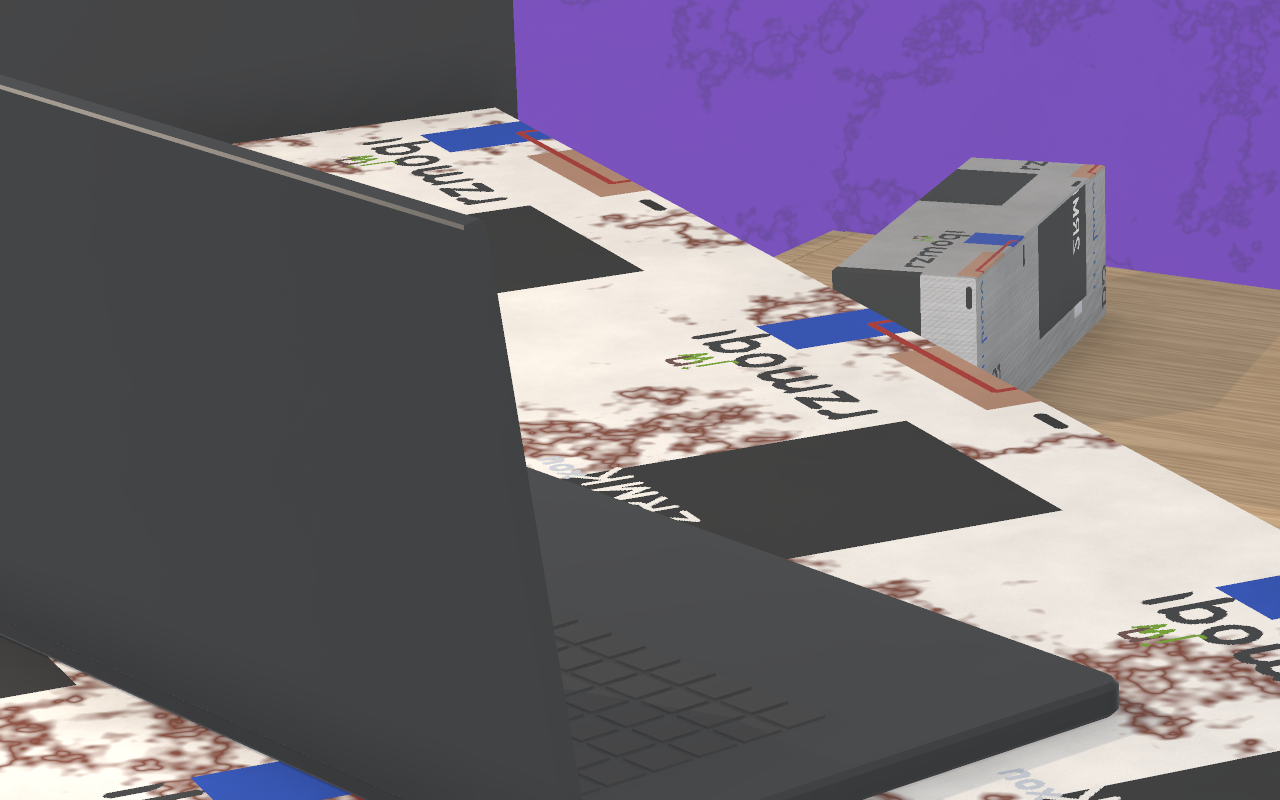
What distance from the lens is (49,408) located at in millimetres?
1781

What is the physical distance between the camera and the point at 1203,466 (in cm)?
237.3

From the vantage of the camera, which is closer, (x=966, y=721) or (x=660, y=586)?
(x=966, y=721)

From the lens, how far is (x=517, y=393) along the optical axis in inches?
84.21

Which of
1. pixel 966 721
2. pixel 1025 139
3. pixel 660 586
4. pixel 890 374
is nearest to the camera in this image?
pixel 966 721

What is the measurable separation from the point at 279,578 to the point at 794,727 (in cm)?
17.7

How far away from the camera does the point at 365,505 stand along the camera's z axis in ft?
5.37

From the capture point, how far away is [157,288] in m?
1.69

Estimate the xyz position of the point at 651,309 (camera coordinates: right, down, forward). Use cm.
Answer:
(0.5, -3.9, 225.1)

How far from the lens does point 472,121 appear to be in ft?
8.48

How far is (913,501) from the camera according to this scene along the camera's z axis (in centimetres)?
198.5

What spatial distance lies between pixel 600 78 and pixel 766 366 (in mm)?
1891

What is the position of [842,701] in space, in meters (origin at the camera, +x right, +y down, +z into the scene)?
(0.068, 0.101, 1.745)

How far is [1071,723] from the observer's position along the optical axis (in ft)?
5.72

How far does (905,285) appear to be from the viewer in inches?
94.97

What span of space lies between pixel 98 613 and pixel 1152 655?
0.36m

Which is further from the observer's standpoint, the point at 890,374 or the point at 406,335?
the point at 890,374

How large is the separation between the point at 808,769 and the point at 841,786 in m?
0.01

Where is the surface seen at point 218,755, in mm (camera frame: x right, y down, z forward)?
(-141, 119, 1751)

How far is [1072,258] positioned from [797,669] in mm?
803

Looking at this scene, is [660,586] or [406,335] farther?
[660,586]

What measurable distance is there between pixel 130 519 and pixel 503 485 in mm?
235

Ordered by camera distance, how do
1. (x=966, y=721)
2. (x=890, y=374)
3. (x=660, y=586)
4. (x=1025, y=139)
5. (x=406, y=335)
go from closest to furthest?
(x=406, y=335), (x=966, y=721), (x=660, y=586), (x=890, y=374), (x=1025, y=139)
